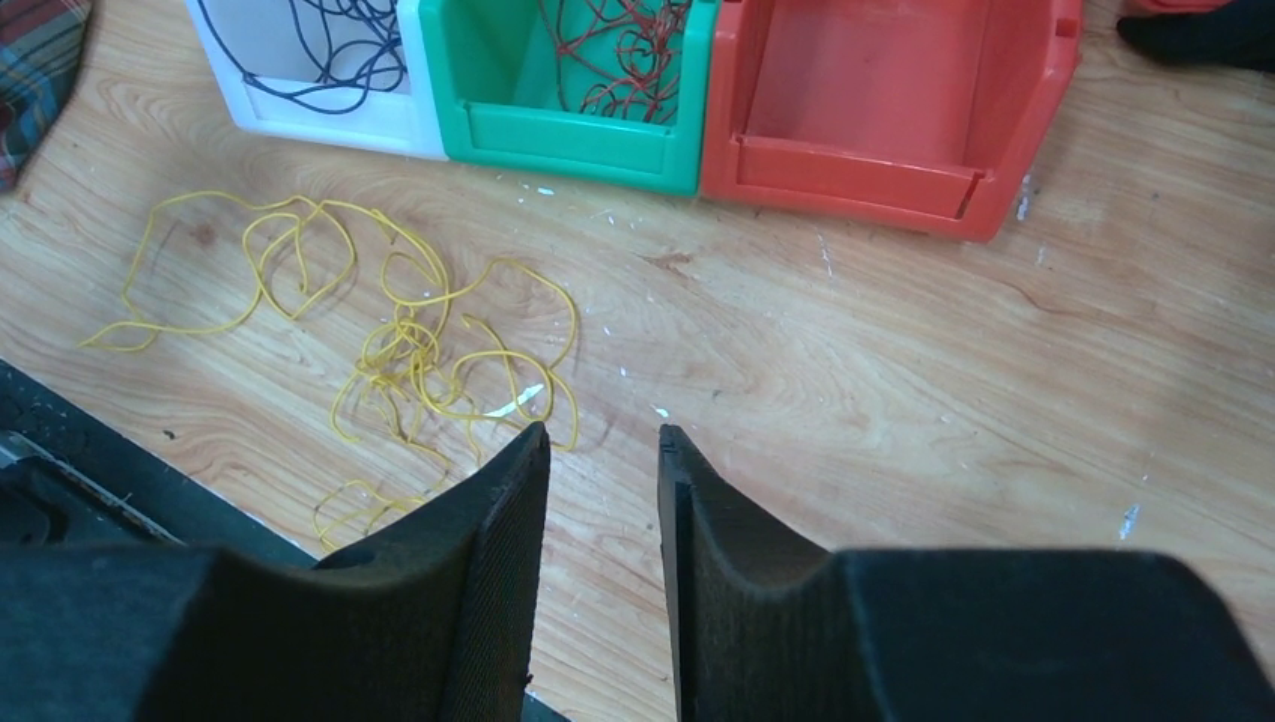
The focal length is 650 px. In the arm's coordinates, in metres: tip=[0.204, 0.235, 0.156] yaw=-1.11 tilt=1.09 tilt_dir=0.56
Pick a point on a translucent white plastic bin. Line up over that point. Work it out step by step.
Translucent white plastic bin: at (391, 124)
Where the gripper would land: (677, 469)
Offset right in the image: about -0.128 m
Offset up in the image: about 0.158 m
Image right, in the arm's axes = (cos(yaw), sin(yaw)) = (cos(-1.11), sin(-1.11)) = (0.445, -0.896)
Image up, in the arm's axes = (-sin(yaw), cos(yaw)) = (0.896, 0.445)
Move = offset right * image right + offset up * image up = -0.128 * (0.445, -0.896) + 0.158 * (0.896, 0.445) = (0.085, 0.185) m
Goal = tip + move = (0.204, 0.235) + (0.085, 0.185) = (0.289, 0.420) m
Length of the move = sqrt(0.085^2 + 0.185^2) = 0.204 m
Lined up before moving (within 0.02 m)? 0.204 >= 0.02, so no
